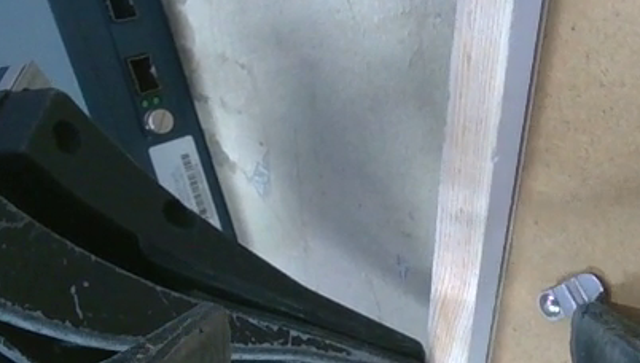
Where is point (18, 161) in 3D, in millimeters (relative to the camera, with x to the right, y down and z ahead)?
(-63, -4, 155)

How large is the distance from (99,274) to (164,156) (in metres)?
0.15

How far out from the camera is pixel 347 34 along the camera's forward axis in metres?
0.20

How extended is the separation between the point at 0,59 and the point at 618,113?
0.35 meters

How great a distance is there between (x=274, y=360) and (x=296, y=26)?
10.4cm

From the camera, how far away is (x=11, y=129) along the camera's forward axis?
15.8cm

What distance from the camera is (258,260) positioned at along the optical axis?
18.4cm

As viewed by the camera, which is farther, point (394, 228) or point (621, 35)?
point (394, 228)

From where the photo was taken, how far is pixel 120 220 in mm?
167

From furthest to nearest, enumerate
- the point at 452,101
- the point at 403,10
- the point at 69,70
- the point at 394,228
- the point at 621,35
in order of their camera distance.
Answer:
the point at 69,70 → the point at 394,228 → the point at 403,10 → the point at 452,101 → the point at 621,35

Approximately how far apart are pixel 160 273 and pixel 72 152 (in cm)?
3.4

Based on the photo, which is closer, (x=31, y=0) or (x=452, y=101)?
(x=452, y=101)

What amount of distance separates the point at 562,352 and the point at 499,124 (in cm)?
5.7

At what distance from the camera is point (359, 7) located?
0.636 feet

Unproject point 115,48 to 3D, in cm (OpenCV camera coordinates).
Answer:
(-8.0, -5.2, 29.4)

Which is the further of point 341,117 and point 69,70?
point 69,70

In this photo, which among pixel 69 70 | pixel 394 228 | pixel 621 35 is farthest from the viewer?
pixel 69 70

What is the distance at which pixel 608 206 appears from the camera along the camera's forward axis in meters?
0.13

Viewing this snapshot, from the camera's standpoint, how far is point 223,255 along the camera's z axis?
0.589 feet

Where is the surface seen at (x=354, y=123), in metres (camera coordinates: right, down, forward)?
(0.011, -0.017, 0.215)

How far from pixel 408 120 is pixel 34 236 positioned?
0.10 meters

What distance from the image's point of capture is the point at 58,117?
0.536 ft

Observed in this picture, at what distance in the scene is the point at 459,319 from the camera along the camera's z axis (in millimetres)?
171
